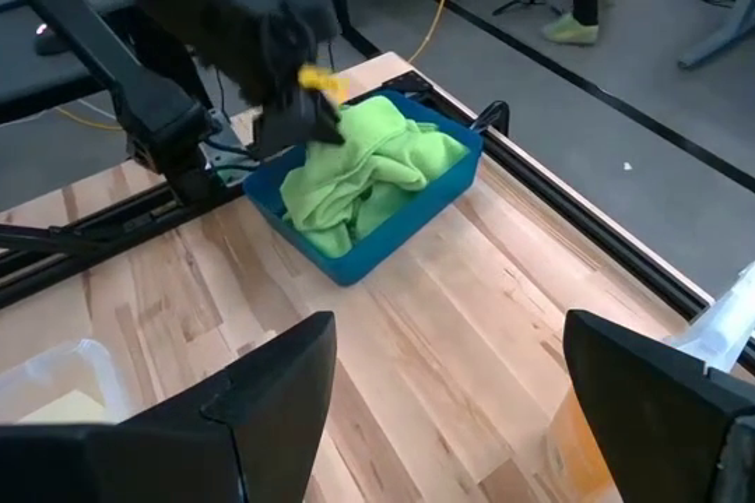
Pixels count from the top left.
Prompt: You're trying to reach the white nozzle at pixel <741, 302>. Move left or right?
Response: My answer: right.

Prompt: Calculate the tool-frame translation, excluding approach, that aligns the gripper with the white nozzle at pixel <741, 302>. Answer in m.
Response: You'd move 0.137 metres right and 0.037 metres down.

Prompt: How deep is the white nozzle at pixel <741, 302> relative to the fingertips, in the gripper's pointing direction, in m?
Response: About 0.088 metres.

